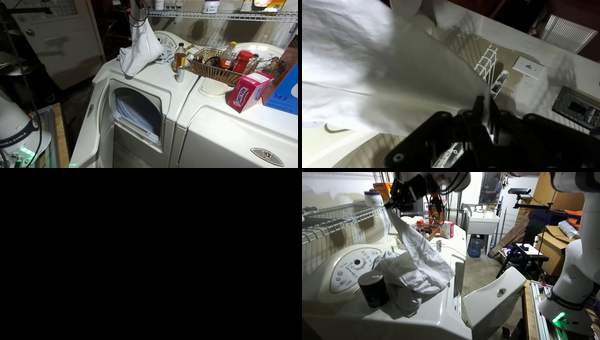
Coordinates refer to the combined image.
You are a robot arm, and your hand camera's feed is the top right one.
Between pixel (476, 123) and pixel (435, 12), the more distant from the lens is pixel (435, 12).
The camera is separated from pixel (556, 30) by 399 centimetres.
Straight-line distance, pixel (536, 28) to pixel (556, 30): 51 centimetres.
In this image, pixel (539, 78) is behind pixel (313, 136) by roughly 30 centimetres.
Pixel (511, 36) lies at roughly 79 centimetres from the camera.
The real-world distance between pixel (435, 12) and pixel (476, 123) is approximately 92 centimetres.
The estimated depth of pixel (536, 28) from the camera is 438 centimetres.
